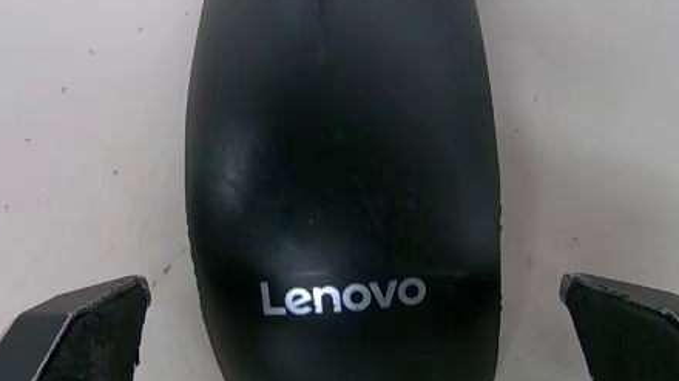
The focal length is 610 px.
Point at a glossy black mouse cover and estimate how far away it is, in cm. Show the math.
Location: (343, 158)
Endpoints: (187, 181), (499, 181)
Size in the image = 499 − 187 = 312 px
Physical size ≈ 5.6 cm
Depth = focal length × physical size ÷ size in the image = 610 × 5.6 ÷ 312 = 10.9 cm
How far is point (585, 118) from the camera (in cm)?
11.9
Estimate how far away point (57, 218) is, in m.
0.135
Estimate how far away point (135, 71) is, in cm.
14.1
